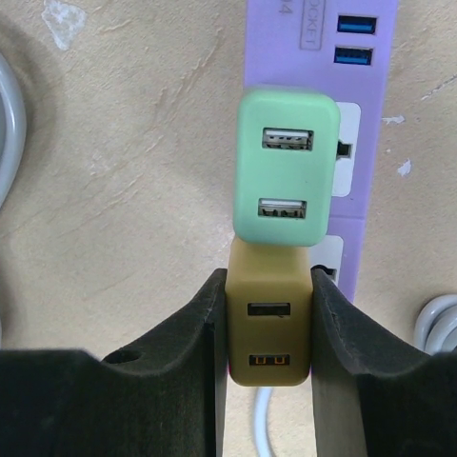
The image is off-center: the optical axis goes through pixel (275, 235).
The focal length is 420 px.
Relative to the camera, where is the purple power strip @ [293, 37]? Axes are x right, y down, z forward; units are centimetres. Answer: 0.6, -6.4, 13.4
Give the green adapter's coordinates in the camera frame, in centimetres, with axes x right, y down, z forward. Answer: 0.3, -2.7, 9.9
quick one: x, y, z of the yellow plug from the camera in centimetres? axes x right, y down, z forward. Answer: -0.2, 1.2, 11.2
